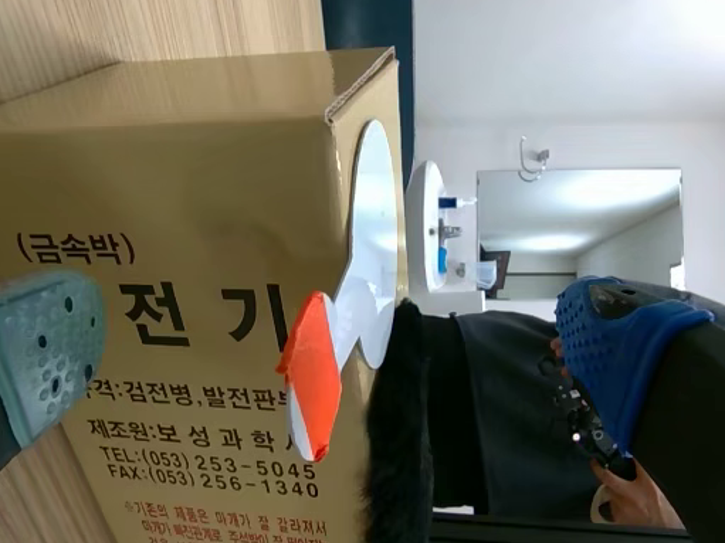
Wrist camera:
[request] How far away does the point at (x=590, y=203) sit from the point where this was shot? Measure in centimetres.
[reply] About 279.7cm
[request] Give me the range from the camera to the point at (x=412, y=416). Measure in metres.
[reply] About 0.162m
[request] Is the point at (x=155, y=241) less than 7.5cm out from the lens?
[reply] No
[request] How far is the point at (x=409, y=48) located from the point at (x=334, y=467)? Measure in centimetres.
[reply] About 51.0cm
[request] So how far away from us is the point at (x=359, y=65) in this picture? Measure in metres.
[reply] About 0.162m
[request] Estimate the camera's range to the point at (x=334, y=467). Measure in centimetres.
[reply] About 16.3cm
